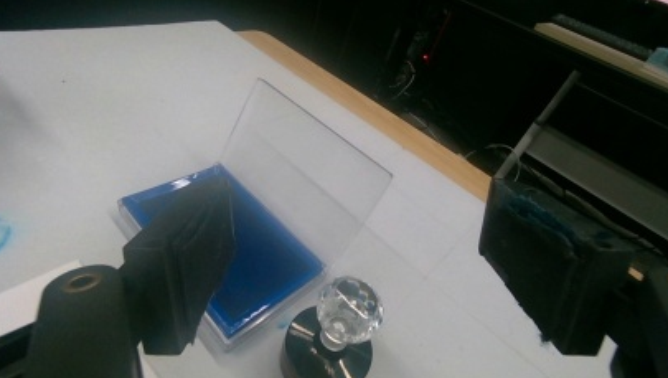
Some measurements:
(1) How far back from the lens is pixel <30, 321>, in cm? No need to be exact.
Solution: Approx. 20 centimeters.
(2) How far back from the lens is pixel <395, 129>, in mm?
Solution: Approx. 515 millimeters.
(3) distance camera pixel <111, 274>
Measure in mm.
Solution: Approx. 61 millimeters.
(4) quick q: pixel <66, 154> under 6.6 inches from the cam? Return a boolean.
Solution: False
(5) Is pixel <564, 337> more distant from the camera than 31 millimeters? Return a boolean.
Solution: True
